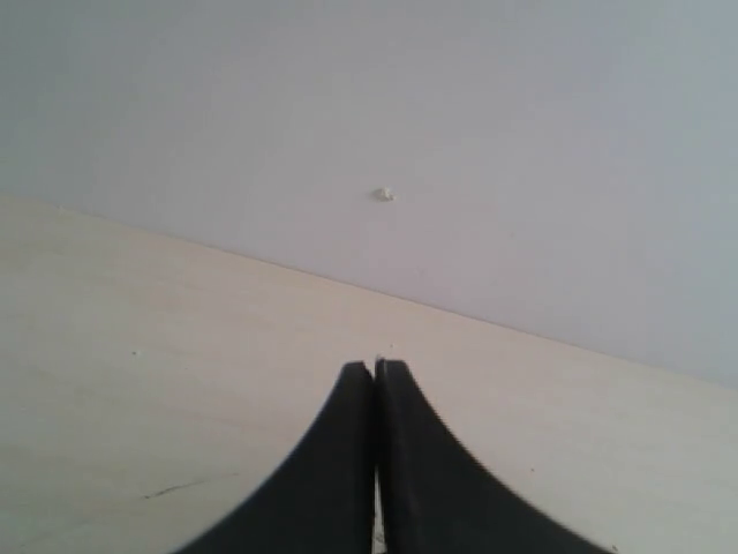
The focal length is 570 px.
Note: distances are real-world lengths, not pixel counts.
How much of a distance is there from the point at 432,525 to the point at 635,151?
2.162 ft

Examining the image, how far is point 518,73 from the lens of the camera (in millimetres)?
580

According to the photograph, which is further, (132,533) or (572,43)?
(572,43)

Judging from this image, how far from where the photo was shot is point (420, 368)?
1.926 ft

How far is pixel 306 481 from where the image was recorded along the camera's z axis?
0.074m

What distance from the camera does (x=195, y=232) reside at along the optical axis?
647mm

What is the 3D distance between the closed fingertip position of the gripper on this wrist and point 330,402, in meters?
0.024

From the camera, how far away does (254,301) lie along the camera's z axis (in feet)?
1.922

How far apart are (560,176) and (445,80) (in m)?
0.178

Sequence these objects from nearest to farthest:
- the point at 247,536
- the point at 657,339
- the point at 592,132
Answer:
the point at 247,536, the point at 592,132, the point at 657,339

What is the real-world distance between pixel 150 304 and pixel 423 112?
32.9 centimetres

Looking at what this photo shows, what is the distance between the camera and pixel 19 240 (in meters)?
0.536

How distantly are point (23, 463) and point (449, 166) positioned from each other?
1.531 ft

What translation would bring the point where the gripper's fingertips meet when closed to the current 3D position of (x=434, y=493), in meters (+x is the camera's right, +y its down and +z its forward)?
(0.007, -0.002, -0.049)

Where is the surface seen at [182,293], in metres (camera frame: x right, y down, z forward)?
(-0.178, 0.041, 0.552)

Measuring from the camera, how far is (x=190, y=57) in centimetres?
54.6

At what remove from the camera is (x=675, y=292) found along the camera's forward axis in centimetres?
75.0

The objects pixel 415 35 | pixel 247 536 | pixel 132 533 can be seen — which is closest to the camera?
pixel 247 536

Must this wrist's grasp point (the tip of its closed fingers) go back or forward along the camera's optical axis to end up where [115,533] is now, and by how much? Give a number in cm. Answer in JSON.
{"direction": "forward", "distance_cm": 19.6}

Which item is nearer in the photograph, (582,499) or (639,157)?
(582,499)

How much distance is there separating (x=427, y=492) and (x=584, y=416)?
62.0cm

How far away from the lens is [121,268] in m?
0.555

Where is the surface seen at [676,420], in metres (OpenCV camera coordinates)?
(0.377, 0.206, 0.700)

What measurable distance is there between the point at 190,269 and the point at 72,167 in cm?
16.1

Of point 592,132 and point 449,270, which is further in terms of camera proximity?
point 449,270

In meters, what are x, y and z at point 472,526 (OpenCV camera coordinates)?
(0.011, 0.030, 0.062)

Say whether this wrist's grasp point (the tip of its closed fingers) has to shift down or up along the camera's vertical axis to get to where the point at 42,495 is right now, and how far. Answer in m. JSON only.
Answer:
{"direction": "down", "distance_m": 0.105}
